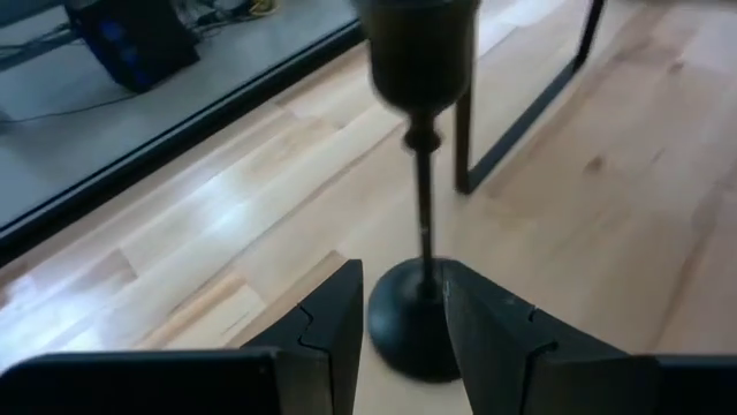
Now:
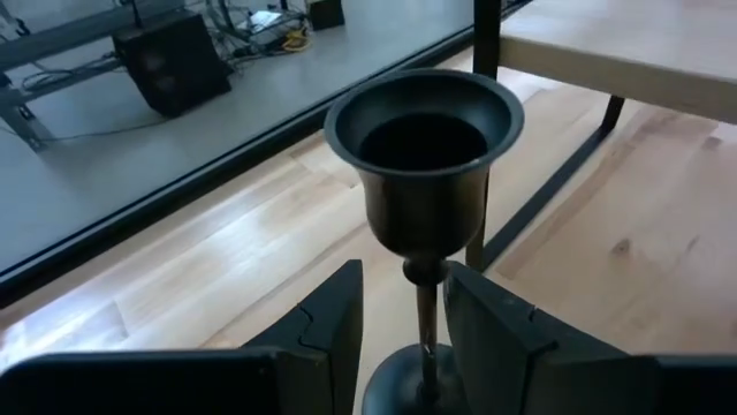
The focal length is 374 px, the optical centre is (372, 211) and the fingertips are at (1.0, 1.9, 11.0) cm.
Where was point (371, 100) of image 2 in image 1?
out of view
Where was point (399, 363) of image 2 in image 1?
[398, 274]
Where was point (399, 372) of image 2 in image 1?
[399, 278]
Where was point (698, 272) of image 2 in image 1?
[662, 179]
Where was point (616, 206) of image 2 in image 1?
[590, 128]
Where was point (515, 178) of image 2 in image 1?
[496, 109]
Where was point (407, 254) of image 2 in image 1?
[406, 109]
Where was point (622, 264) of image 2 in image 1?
[595, 178]
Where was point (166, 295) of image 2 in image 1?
[170, 238]
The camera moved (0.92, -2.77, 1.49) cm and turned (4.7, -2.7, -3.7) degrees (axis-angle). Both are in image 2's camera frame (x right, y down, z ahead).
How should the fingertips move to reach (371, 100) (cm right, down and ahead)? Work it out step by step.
Same point in image 1: out of view, so can't triangulate
Depth ≈ 9.0 cm
Right of the camera = (x - centre x) × depth / focal length = (371 - 372) × 9.0 / 374 = 0.0 cm
Down from the camera = (y - centre y) × depth / focal length = (100 - 211) × 9.0 / 374 = -2.7 cm
Offset = (right, down, depth) - fingertips = (0.0, -2.7, 9.0) - (1.0, 1.9, 11.0) = (-1.0, -4.6, -2.0) cm
Would closing now pinch that exact spot? no
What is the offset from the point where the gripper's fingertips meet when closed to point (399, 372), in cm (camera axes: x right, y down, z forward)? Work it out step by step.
Same point in image 1: (399, 278)
Lens distortion: small
Corrected for the turn = (399, 278) rotated by (-4.7, 2.7, 3.7) degrees = (412, 313)
Disparity in y = 313 - 372 = -59 px
Pixels from centre = 313 - 211 = 102 px
Depth = (focal length × move down - pixels from centre × move ahead) / disparity = (374 × (-2.77) - 102 × 1.49) / (-59) = (-1035.98 - 151.98) / (-59) = -1187.96 / (-59) = 20.1 cm
Right of the camera = (x - centre x) × depth / focal length = (399 - 372) × 20.1 / 374 = 1.5 cm
Down from the camera = (y - centre y) × depth / focal length = (372 - 211) × 20.1 / 374 = 8.7 cm
Offset = (right, down, depth) - fingertips = (1.5, 8.7, 20.1) - (1.0, 1.9, 11.0) = (0.5, 6.8, 9.1) cm
Would closing now pinch that exact spot? no
